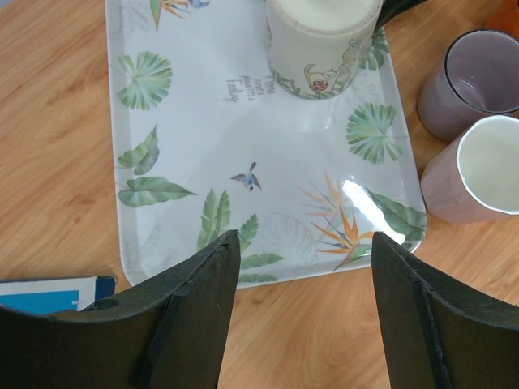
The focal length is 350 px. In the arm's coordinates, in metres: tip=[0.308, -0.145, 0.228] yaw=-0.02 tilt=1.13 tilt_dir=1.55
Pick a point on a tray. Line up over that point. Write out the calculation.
Tray: at (245, 158)
Where the gripper would land: (301, 264)
Gap right in the picture: about -0.062 m
Gap up in the picture: about 0.111 m
Picture right, in the arm's axes = (cos(yaw), sin(yaw)) = (cos(-0.02), sin(-0.02)) = (1.000, -0.020)
Picture up, in the arm's axes = (-sin(yaw), cos(yaw)) = (0.020, 1.000)
Move = gap right * picture right + gap up * picture up = -0.062 * (1.000, -0.020) + 0.111 * (0.020, 1.000) = (-0.060, 0.112) m
Goal = tip + move = (0.308, -0.145) + (-0.060, 0.112) = (0.248, -0.033) m
Distance to move = sqrt((-0.060)^2 + 0.112^2) = 0.127 m
Lined up to begin with (within 0.02 m)? 0.127 >= 0.02, so no
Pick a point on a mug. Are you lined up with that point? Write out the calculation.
Mug: at (489, 177)
Where the gripper would land: (301, 264)
Gap right in the picture: about 0.174 m
Gap up in the picture: about 0.080 m
Picture right, in the arm's axes = (cos(yaw), sin(yaw)) = (cos(-0.02), sin(-0.02)) = (1.000, -0.020)
Picture up, in the arm's axes = (-sin(yaw), cos(yaw)) = (0.020, 1.000)
Move = gap right * picture right + gap up * picture up = 0.174 * (1.000, -0.020) + 0.080 * (0.020, 1.000) = (0.176, 0.077) m
Goal = tip + move = (0.308, -0.145) + (0.176, 0.077) = (0.484, -0.068) m
Distance to move = sqrt(0.176^2 + 0.077^2) = 0.192 m
Lined up (within 0.02 m)? 0.192 >= 0.02, so no
